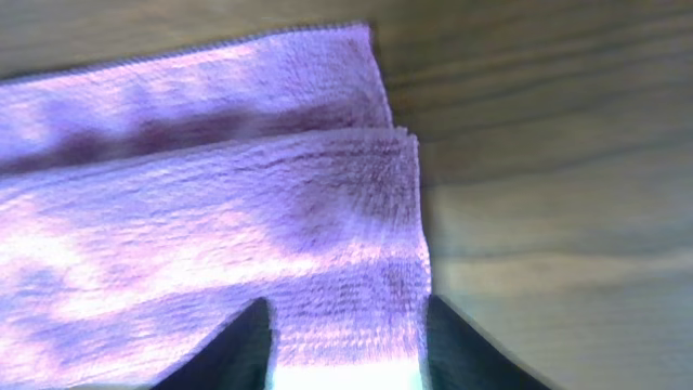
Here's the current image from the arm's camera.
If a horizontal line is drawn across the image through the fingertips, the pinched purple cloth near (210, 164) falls above it.
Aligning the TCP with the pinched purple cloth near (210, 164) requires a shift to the left.
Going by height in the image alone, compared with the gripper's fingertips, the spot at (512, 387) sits lower.
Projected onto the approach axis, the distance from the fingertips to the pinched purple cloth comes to 5.0 cm.
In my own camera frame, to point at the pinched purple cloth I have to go up.
